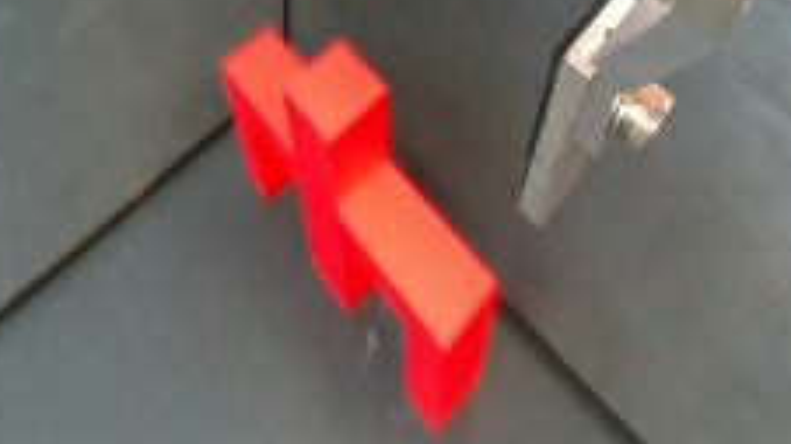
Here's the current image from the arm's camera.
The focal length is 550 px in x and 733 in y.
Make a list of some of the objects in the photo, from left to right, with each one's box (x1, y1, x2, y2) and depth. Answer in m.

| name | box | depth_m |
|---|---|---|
| red plastic block | [220, 28, 304, 199] | 0.268 |
| red plastic block | [287, 42, 388, 308] | 0.211 |
| red plastic block | [340, 161, 497, 427] | 0.208 |

